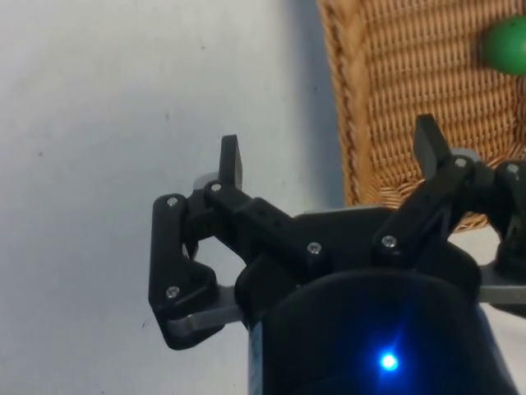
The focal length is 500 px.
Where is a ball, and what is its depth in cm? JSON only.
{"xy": [505, 45], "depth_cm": 35.5}
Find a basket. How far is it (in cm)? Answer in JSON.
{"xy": [386, 99], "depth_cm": 41.4}
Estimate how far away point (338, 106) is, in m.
0.365
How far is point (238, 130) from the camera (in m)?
0.432
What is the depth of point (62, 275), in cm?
50.2
